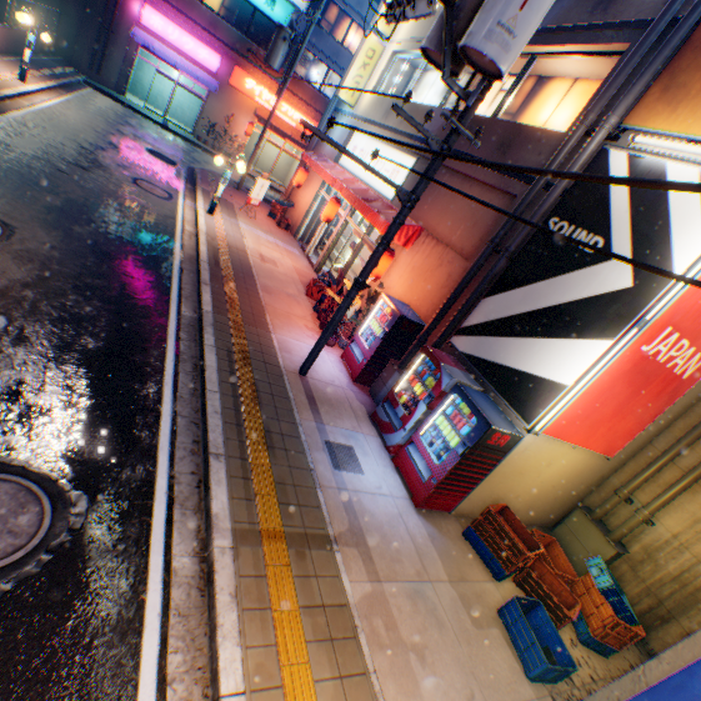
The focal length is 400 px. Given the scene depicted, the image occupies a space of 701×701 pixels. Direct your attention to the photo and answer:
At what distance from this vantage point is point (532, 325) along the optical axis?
7068mm

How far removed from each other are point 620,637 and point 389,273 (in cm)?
914

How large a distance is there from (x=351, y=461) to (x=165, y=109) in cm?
3144

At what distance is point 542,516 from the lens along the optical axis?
8.92 metres

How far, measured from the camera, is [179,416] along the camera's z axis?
599cm

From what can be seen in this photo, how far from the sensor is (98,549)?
155 inches

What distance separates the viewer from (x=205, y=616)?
3.97 metres

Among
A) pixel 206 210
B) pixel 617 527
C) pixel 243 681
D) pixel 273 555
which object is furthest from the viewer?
pixel 206 210

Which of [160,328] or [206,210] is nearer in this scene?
[160,328]

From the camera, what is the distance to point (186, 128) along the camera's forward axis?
94.8 ft

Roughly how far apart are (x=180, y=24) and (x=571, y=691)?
33.3 m

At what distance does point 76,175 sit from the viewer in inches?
447

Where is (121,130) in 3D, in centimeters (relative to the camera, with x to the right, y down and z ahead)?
(-1064, -1020, 1858)

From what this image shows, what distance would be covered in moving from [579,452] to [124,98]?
30.6 meters

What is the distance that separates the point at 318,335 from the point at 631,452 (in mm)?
7684

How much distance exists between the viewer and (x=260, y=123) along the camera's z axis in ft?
92.4

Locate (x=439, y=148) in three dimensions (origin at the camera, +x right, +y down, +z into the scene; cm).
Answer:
(150, -344, 689)

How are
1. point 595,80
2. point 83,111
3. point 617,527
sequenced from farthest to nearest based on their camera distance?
point 83,111 > point 595,80 > point 617,527

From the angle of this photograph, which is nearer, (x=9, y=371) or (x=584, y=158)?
(x=9, y=371)

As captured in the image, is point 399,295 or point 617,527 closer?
point 617,527

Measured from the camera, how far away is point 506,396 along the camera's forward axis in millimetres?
7049

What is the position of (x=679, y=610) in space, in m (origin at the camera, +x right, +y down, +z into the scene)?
(5.90, 4.68, 7.21)

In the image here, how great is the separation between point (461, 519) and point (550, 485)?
2.06 meters
